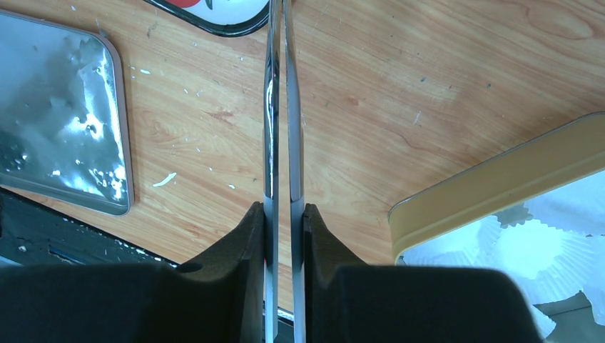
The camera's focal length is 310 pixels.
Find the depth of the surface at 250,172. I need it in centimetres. 28.7 centimetres
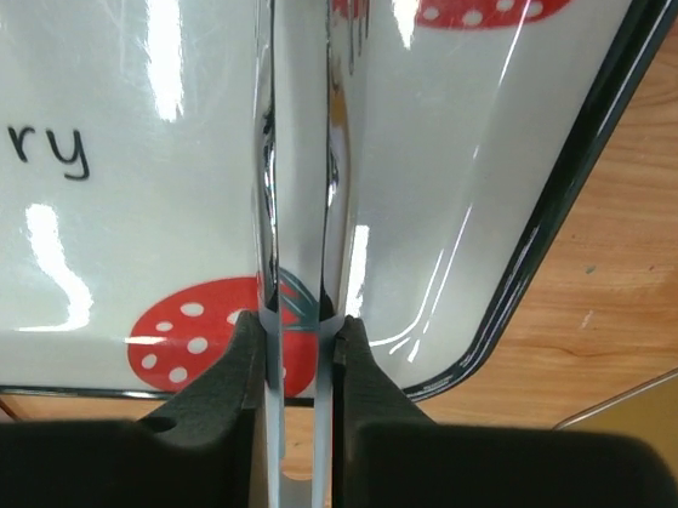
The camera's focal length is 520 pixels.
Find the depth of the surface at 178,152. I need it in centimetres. 13.5 centimetres
